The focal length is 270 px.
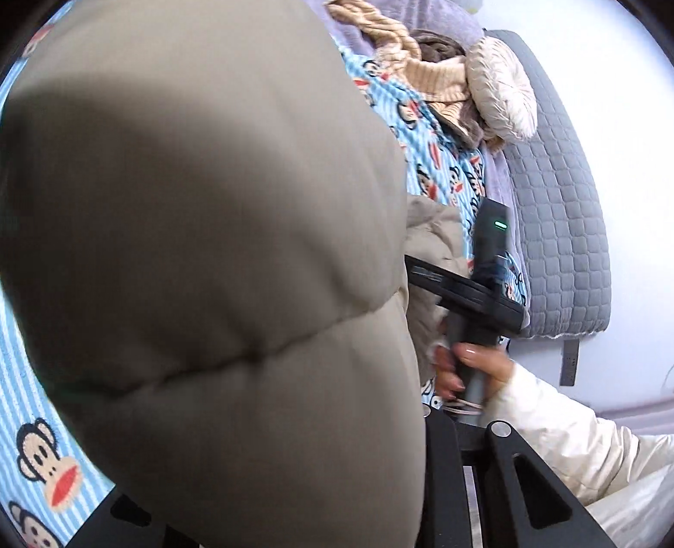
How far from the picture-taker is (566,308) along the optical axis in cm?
80.6

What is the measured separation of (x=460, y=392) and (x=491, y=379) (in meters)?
0.029

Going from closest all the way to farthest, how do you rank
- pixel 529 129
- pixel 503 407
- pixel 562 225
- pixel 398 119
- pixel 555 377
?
pixel 503 407
pixel 398 119
pixel 529 129
pixel 562 225
pixel 555 377

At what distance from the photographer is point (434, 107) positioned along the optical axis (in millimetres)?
566

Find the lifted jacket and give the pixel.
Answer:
(209, 255)

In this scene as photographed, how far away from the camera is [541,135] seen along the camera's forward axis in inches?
30.67

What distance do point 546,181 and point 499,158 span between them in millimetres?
244

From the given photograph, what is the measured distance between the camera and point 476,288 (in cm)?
18.9

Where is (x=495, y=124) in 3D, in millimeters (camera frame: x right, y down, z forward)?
(454, -441, 585)

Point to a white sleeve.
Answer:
(563, 436)

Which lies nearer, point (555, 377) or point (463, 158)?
point (463, 158)

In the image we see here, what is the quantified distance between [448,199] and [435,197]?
0.057 metres

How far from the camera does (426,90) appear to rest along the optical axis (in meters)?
0.561

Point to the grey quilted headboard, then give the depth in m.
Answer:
(563, 220), 0.772 m

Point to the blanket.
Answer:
(18, 385)

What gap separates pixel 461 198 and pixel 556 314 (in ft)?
2.437

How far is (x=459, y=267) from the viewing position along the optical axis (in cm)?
38.2

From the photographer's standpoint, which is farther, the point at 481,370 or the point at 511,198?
the point at 511,198

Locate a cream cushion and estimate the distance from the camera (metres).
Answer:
[503, 90], 0.492 metres

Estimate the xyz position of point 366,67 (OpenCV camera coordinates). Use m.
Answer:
(0.059, -0.430, 0.431)

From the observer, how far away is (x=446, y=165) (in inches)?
22.35

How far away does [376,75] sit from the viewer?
0.443 metres
